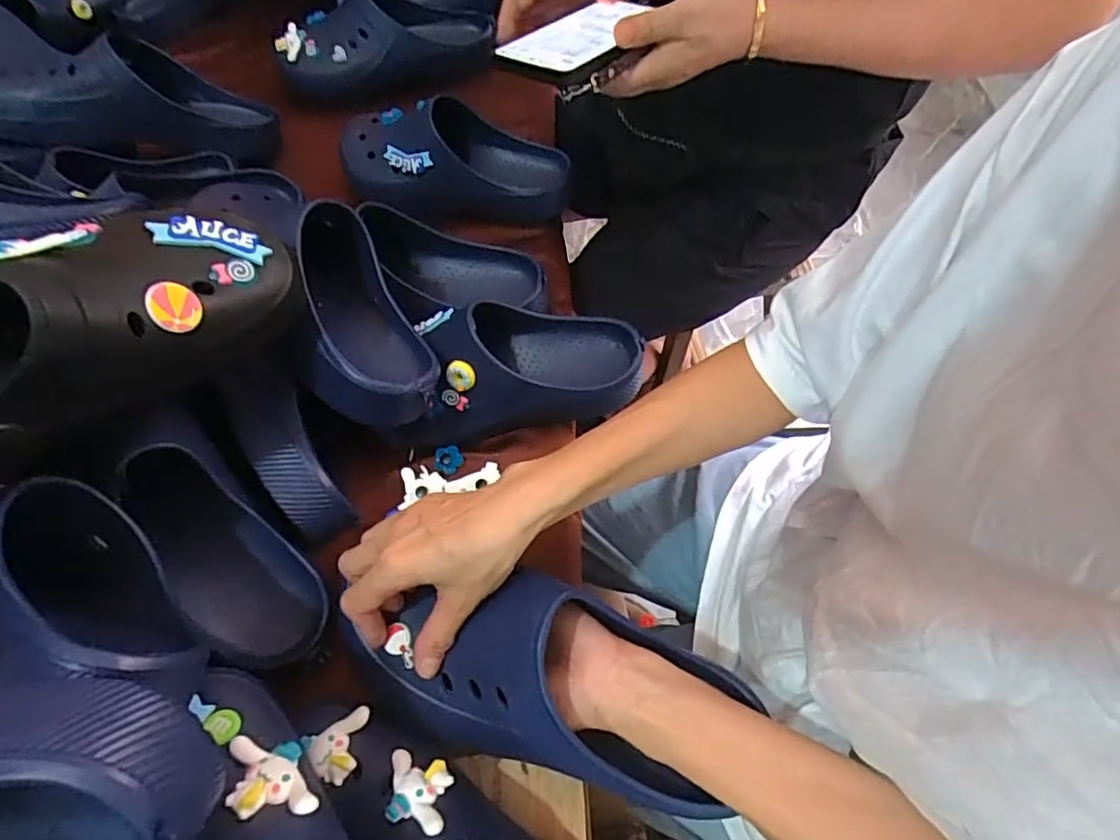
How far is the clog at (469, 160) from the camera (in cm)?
63.4
